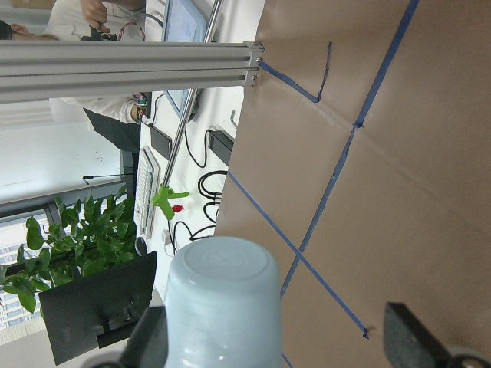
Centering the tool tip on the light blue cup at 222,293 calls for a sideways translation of 2.3cm to the left.
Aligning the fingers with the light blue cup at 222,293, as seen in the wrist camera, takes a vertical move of 0.8cm up.
